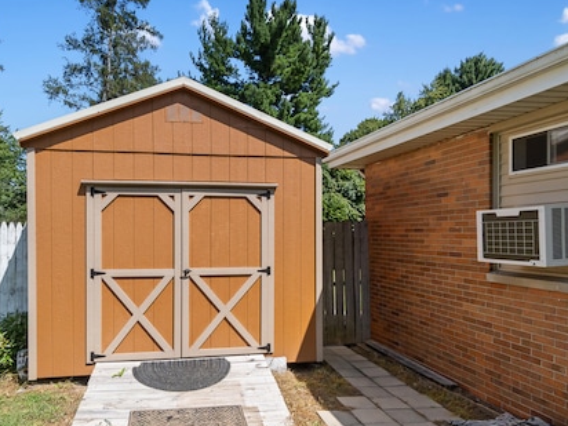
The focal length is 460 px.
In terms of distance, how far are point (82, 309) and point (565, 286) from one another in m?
4.20

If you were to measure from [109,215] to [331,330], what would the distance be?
338 cm

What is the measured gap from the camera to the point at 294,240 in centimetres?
512

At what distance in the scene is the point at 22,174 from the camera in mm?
25318

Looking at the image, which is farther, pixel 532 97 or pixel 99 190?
pixel 99 190

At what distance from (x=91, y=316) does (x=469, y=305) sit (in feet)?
12.2

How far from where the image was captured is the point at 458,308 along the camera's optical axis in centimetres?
464

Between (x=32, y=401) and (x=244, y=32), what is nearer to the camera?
(x=32, y=401)

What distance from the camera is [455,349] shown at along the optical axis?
465 centimetres

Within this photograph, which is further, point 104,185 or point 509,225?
point 104,185

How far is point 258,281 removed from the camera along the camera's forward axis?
493 centimetres

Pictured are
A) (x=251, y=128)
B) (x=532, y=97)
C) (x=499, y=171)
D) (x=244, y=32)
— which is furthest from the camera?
(x=244, y=32)

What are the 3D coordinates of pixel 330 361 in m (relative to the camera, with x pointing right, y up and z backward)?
(0.55, -1.80, -5.47)

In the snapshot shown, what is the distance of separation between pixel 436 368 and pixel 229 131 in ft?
11.1

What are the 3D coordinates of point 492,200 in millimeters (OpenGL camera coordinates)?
(1867, 103, -4268)

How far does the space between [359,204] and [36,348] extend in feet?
42.9

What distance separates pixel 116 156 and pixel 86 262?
1.12m

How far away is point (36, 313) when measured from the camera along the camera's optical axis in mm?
4288

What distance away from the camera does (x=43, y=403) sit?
386 cm

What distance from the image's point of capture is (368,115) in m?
28.0

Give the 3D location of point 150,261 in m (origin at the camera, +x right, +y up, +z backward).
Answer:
(-1.39, -0.50, -4.64)

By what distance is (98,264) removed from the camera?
14.7 feet

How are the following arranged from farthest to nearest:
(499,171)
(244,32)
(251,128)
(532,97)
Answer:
(244,32), (251,128), (499,171), (532,97)
